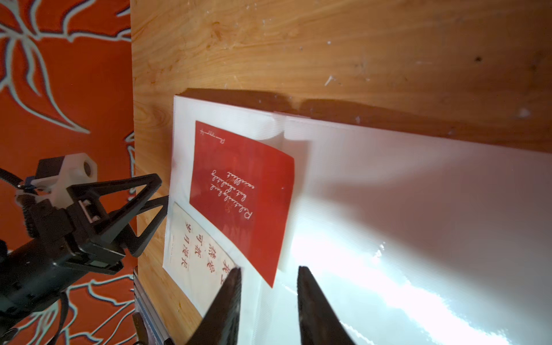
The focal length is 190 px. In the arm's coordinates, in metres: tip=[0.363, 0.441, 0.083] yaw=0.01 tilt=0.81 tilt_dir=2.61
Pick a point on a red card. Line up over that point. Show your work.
Red card: at (242, 176)
Going straight down, the gripper lands at: (323, 241)
Error right in the image: about -0.073 m
Error up in the image: about 0.038 m
Image right, in the arm's axes = (cos(yaw), sin(yaw)) = (cos(0.01), sin(0.01)) = (1.000, 0.010)
Image up, in the arm's axes = (-sin(yaw), cos(yaw)) = (-0.010, 1.000)
Move = error right * image right + error up * image up = -0.073 * (1.000, 0.010) + 0.038 * (-0.010, 1.000) = (-0.073, 0.037) m
New position = tip + move = (0.363, 0.441) + (-0.073, 0.037) = (0.290, 0.478) m
Distance to move = sqrt((-0.073)^2 + 0.037^2) = 0.082 m
Already lined up (within 0.02 m)? 0.082 >= 0.02, so no
